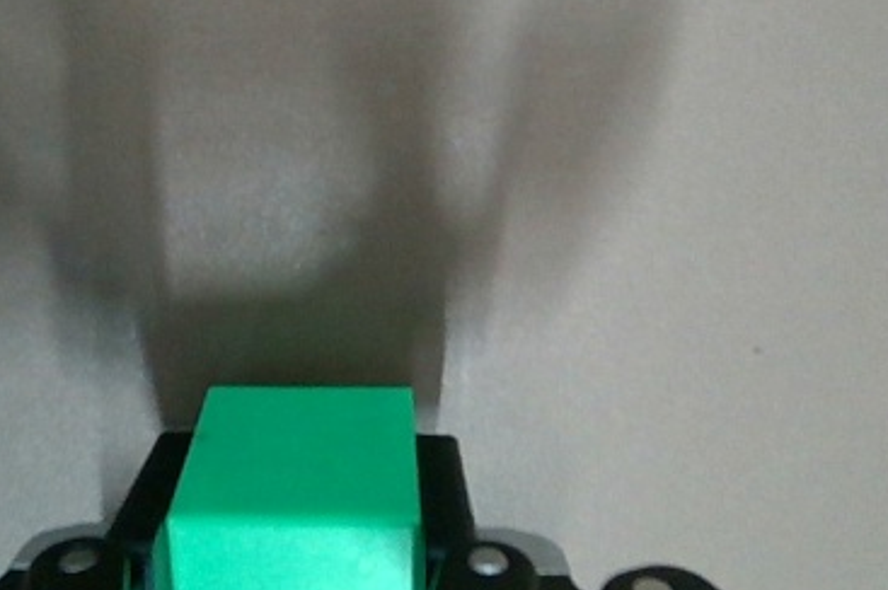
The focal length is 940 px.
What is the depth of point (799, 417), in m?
0.178
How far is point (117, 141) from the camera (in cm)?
14.8
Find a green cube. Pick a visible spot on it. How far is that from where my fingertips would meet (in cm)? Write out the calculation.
Where the fingertips would meet: pixel (306, 529), depth: about 16.4 cm
Green cube: pixel (296, 513), depth: about 12.8 cm
Forward = object depth - fingertip depth = 12.8 - 16.4 = -3.6 cm
Right of the fingertips: about 0.1 cm
Down from the fingertips: about -1.6 cm
Total distance = sqrt(forward^2 + right^2 + down^2) = sqrt((-3.6)^2 + 0.1^2 + (-1.6)^2) = 3.9 cm
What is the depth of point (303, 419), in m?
0.151
